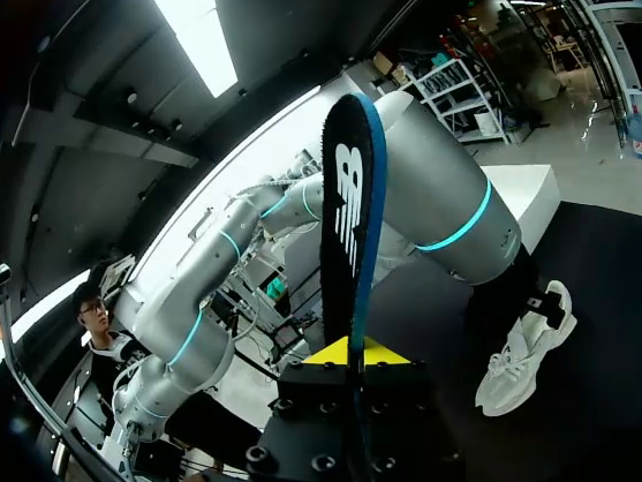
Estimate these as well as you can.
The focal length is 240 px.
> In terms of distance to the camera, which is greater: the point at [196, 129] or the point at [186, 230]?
Looks like the point at [186, 230].
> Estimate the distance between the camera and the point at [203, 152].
It's about 428 cm away.
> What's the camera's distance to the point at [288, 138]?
Its depth is about 452 cm.
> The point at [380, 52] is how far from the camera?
That's 347 cm.
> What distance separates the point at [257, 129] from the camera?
The point at [257, 129] sits about 418 cm away.
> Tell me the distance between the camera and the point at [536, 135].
About 203 cm.
